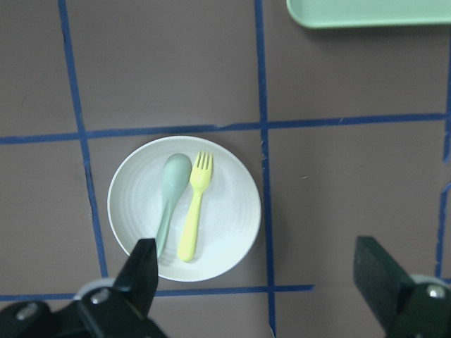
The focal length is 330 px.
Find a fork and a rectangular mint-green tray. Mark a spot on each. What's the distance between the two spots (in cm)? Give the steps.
Fork: at (201, 172), depth ≈ 42.1 cm
Rectangular mint-green tray: at (311, 13), depth ≈ 39.5 cm
Difference in the image plane ≈ 23.4 cm
Depth difference = 42.1 - 39.5 = 2.6 cm
Total distance = √(difference in the image plane² + depth difference²) = √(23.4² + 2.6²) = 23.5 cm
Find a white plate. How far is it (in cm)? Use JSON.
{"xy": [230, 209], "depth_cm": 45.0}
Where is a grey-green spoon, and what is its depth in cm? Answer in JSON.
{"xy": [177, 167], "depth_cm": 42.3}
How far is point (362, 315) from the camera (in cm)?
48.4
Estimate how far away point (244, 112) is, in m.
0.424
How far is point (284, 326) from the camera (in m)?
0.489
